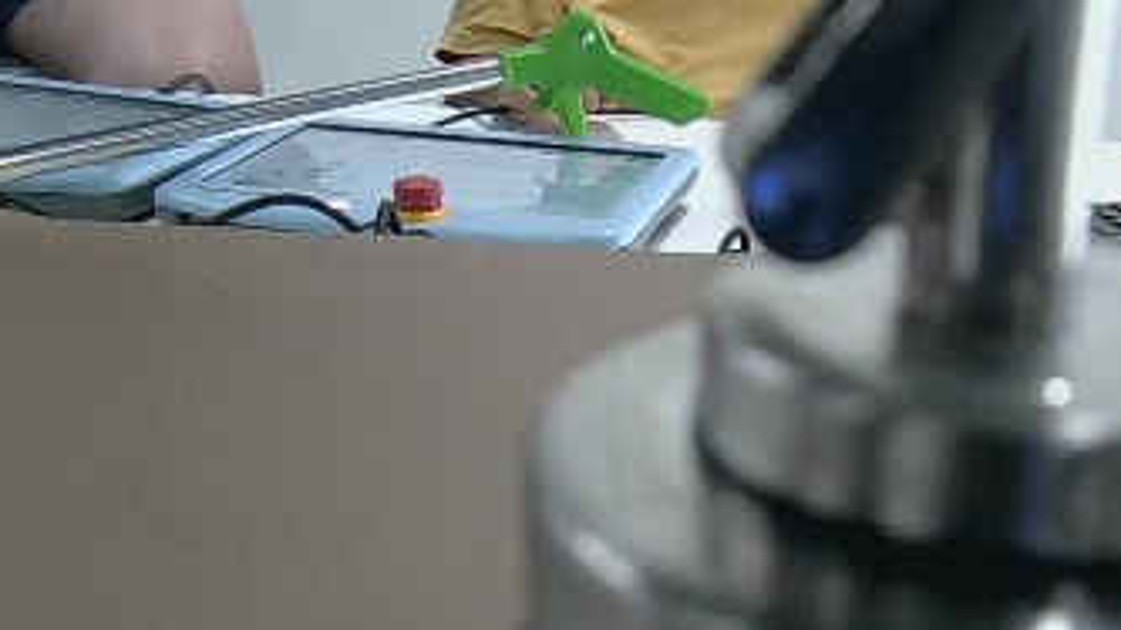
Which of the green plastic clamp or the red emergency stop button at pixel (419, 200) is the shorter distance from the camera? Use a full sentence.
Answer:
Depth-wise, of the green plastic clamp and the red emergency stop button at pixel (419, 200), the nearer is the red emergency stop button.
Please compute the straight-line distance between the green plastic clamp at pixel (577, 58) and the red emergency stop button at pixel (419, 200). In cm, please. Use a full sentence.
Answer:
The vector from the green plastic clamp at pixel (577, 58) to the red emergency stop button at pixel (419, 200) has a length of 21.4 centimeters.
